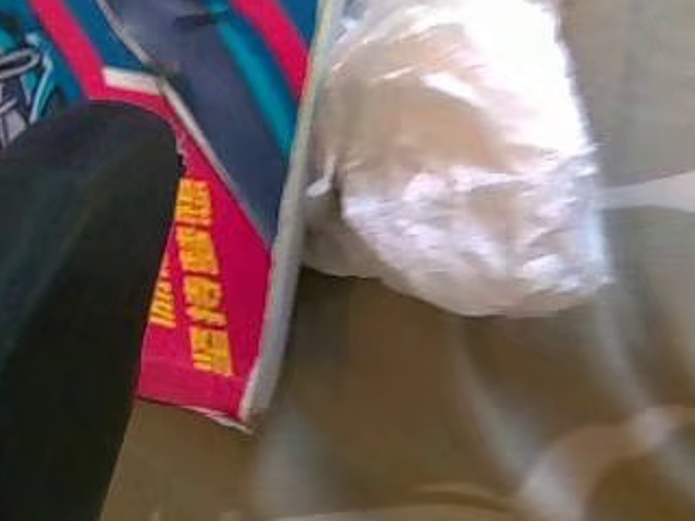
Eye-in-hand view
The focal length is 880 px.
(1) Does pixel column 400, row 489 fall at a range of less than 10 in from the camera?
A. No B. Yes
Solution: B
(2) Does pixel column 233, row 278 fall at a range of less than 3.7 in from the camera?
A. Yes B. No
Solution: B
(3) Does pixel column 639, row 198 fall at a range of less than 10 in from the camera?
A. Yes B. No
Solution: A
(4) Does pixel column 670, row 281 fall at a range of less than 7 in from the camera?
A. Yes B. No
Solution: A
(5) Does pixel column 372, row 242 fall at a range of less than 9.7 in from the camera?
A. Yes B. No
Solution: A
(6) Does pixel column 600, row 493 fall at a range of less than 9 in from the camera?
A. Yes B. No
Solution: A
